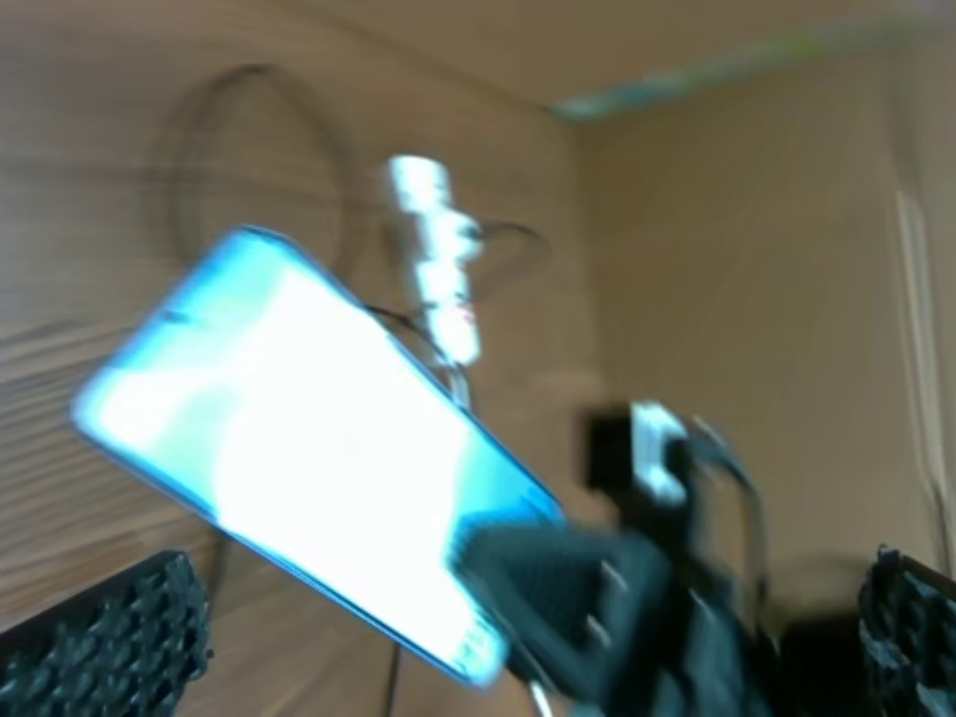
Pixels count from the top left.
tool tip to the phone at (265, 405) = 11.9cm
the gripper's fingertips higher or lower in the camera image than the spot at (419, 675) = higher
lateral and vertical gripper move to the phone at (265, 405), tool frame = left by 7.2cm, down by 2.2cm
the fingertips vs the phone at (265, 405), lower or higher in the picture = lower
